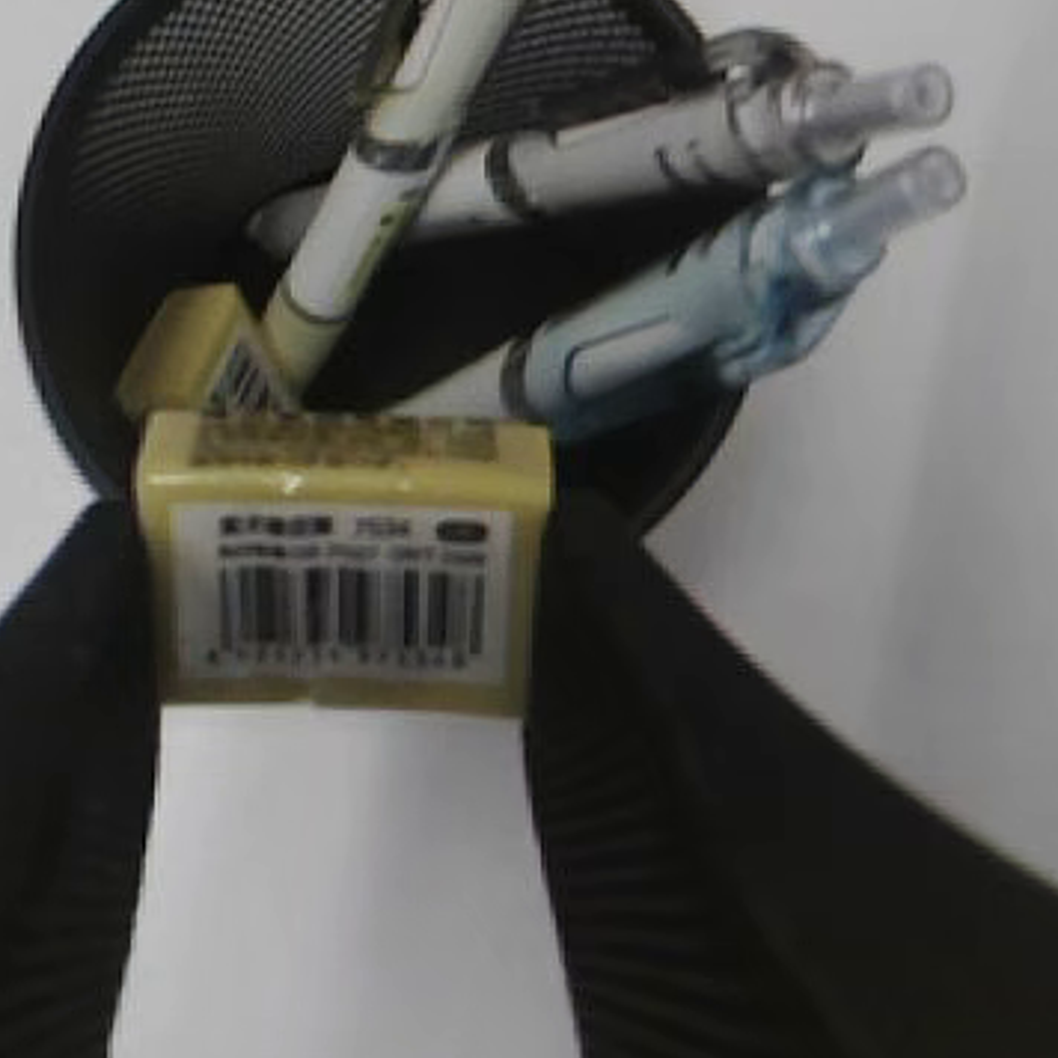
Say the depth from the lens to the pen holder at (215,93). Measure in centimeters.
About 19.6 centimeters.
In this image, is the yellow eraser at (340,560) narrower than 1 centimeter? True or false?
False.
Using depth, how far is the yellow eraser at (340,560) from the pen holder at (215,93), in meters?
About 0.102 meters.
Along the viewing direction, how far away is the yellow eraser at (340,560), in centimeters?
About 10.9 centimeters.
